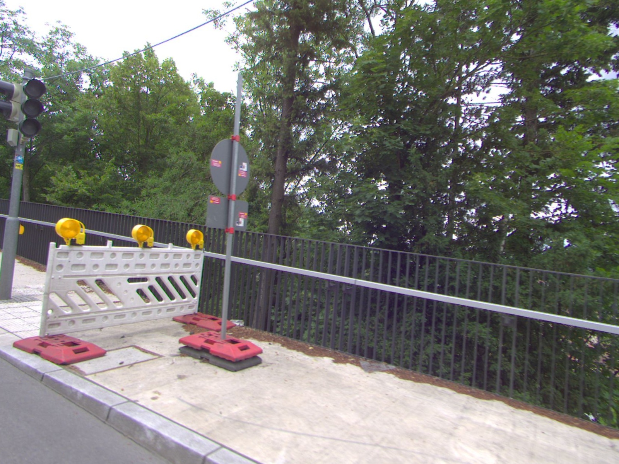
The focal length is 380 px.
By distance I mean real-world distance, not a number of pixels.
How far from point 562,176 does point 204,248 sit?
7345 mm

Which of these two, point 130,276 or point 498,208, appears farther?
point 498,208

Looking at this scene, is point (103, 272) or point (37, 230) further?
point (37, 230)

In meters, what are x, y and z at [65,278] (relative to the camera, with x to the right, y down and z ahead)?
(-2.62, 0.48, 4.21)

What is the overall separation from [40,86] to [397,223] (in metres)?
5.91

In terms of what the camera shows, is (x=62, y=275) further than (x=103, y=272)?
No

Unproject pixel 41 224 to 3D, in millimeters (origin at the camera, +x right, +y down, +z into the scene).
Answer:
(-6192, -177, 9119)

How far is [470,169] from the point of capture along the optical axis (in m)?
6.91

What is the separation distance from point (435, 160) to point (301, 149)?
3.83m

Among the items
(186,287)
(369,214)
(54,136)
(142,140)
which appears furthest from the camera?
(54,136)

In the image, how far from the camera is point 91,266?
4425 millimetres

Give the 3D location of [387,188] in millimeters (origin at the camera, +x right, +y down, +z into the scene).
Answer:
(1435, -777, 6986)

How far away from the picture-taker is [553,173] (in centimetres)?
839

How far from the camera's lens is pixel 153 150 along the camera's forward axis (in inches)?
740

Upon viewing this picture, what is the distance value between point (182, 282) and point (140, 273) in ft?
5.14

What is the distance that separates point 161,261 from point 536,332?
661cm

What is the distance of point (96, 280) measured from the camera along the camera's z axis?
14.7ft

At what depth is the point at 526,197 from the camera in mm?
8588

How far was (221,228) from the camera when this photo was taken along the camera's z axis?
13.7 feet

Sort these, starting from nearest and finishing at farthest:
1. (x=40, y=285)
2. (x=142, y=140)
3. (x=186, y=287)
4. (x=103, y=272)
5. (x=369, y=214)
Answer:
(x=103, y=272)
(x=186, y=287)
(x=369, y=214)
(x=40, y=285)
(x=142, y=140)

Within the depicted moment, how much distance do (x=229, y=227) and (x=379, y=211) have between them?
10.8 feet

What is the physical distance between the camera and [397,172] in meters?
7.35

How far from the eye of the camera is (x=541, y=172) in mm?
9268
